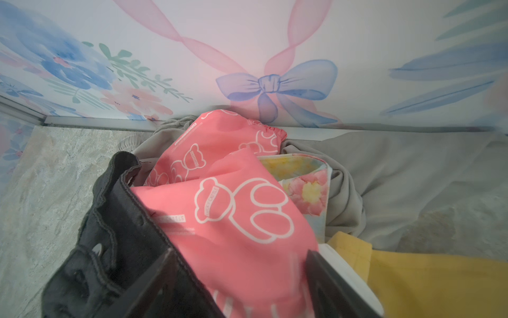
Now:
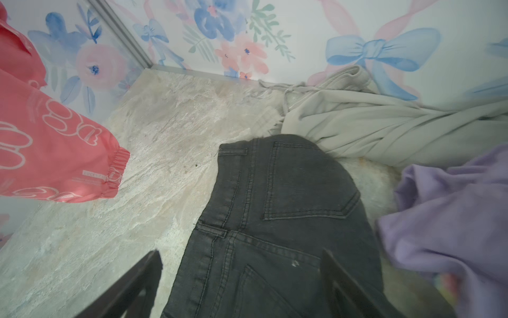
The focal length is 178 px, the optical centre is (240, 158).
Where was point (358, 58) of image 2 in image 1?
[258, 93]
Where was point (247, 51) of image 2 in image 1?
[135, 97]
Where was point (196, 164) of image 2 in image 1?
hidden
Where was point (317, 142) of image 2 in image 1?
hidden
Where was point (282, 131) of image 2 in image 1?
hidden
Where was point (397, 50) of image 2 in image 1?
[296, 82]
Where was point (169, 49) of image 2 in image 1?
[51, 102]
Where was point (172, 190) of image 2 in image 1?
hidden
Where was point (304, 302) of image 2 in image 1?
out of view
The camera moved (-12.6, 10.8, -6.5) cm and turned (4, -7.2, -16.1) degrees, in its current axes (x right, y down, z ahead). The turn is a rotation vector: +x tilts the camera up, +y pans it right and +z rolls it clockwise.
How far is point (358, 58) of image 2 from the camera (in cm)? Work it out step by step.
In image 1: (258, 93)
Lens distortion: small, but non-square pixels can throw off triangulation
Estimated depth ≈ 30.0 cm
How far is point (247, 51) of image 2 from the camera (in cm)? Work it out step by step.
In image 1: (135, 97)
Lens distortion: small, but non-square pixels can throw off triangulation
Estimated depth ≈ 40.3 cm
